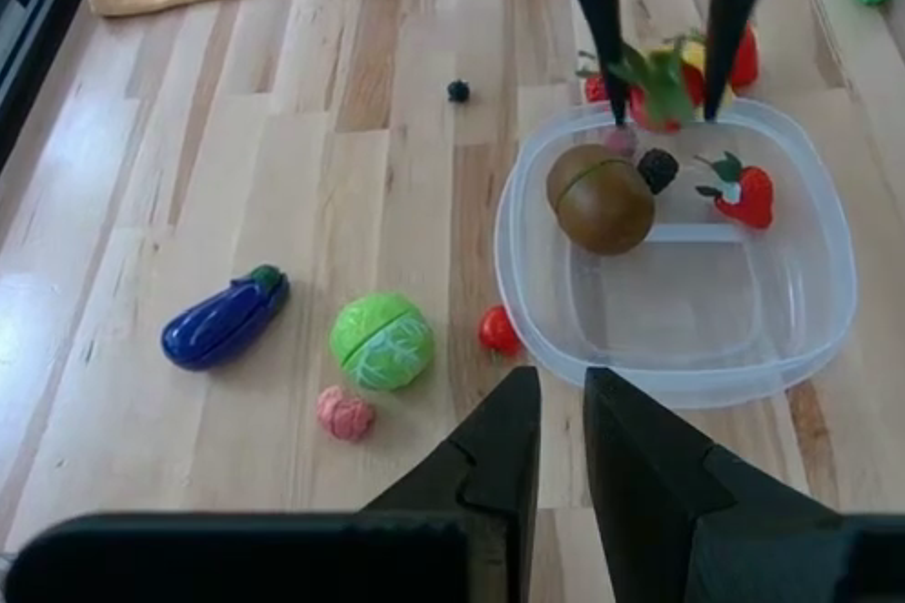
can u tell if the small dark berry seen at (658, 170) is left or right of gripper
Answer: right
